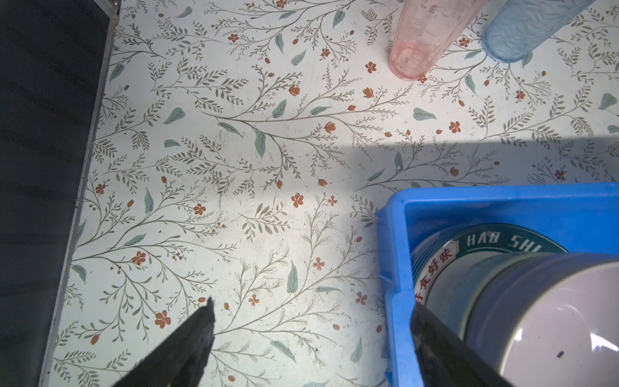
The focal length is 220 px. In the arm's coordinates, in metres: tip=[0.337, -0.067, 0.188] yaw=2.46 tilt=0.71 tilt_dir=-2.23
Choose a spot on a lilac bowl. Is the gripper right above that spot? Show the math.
Lilac bowl: at (552, 318)
Spot straight below the gripper: (311, 275)
Error right in the picture ≈ 0.188 m
Error up in the picture ≈ -0.022 m
Picture right, in the arm's axes = (cos(yaw), sin(yaw)) = (cos(2.46), sin(2.46)) = (-0.777, 0.630)
Picture up, in the arm's axes = (-sin(yaw), cos(yaw)) = (-0.630, -0.777)
Move = error right × picture right + error up × picture up = 0.188 × (-0.777, 0.630) + (-0.022) × (-0.630, -0.777) = (-0.132, 0.136) m
New position = tip + move = (0.337, -0.067) + (-0.132, 0.136) = (0.205, 0.069) m
Distance to move = √((-0.132)² + 0.136²) = 0.190 m
Lined up (within 0.02 m)? 0.190 ≥ 0.02, so no
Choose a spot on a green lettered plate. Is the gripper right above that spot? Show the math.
Green lettered plate: at (496, 239)
Spot straight below the gripper: (311, 275)
Error right in the picture ≈ 0.192 m
Error up in the picture ≈ 0.036 m
Picture right, in the arm's axes = (cos(yaw), sin(yaw)) = (cos(2.46), sin(2.46)) = (-0.777, 0.630)
Picture up, in the arm's axes = (-sin(yaw), cos(yaw)) = (-0.630, -0.777)
Move = error right × picture right + error up × picture up = 0.192 × (-0.777, 0.630) + 0.036 × (-0.630, -0.777) = (-0.172, 0.093) m
New position = tip + move = (0.337, -0.067) + (-0.172, 0.093) = (0.165, 0.026) m
Distance to move = √((-0.172)² + 0.093²) = 0.196 m
Lined up (within 0.02 m)? 0.196 ≥ 0.02, so no
